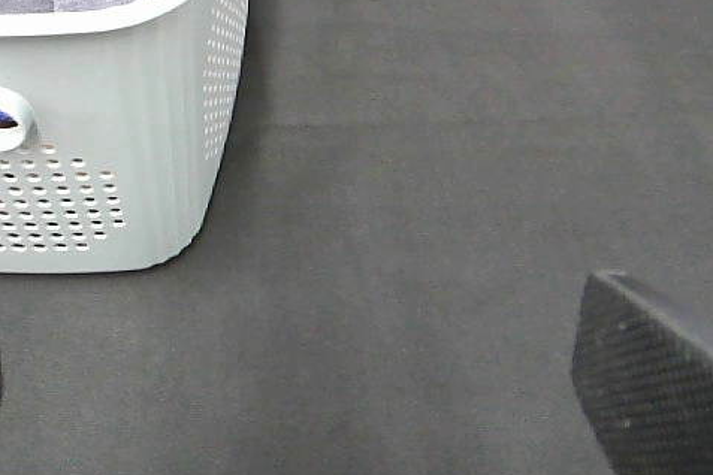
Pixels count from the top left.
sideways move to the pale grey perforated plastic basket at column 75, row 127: 80 mm to the left
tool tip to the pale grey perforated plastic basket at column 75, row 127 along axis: 176 mm
